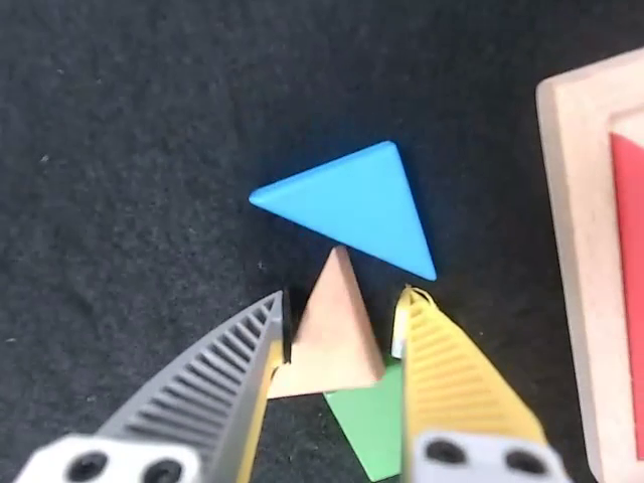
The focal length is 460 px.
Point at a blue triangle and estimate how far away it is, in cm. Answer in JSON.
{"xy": [354, 198], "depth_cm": 9.4}
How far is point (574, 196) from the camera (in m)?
0.096
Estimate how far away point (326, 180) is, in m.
0.093
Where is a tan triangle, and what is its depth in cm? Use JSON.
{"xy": [336, 356], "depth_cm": 11.5}
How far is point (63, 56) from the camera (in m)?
0.090
